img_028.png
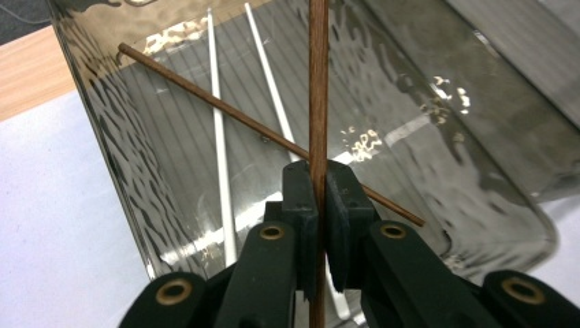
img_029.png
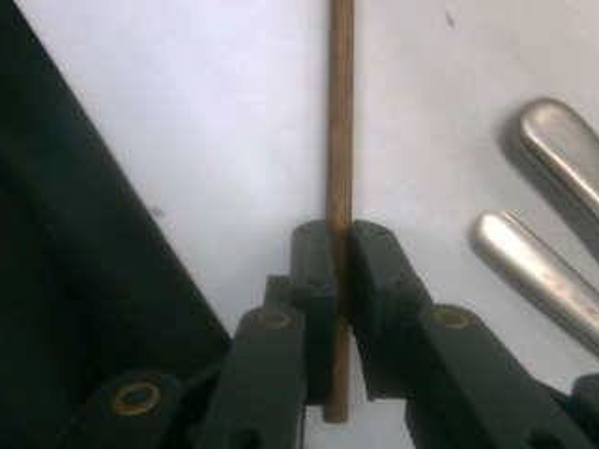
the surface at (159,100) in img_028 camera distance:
22.4 centimetres
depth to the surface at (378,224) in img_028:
7.4 centimetres
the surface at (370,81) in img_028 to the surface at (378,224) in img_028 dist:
14.2 centimetres
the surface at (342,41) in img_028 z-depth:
20.5 centimetres
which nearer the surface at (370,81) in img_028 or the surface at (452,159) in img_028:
the surface at (452,159) in img_028
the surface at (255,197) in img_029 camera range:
11.0 centimetres
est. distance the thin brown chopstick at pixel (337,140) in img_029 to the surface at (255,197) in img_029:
2.7 centimetres
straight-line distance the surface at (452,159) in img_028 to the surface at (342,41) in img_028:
10.7 centimetres
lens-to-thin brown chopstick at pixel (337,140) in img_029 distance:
10.7 centimetres
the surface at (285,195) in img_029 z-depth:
11.0 centimetres
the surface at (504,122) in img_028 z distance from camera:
16.5 centimetres
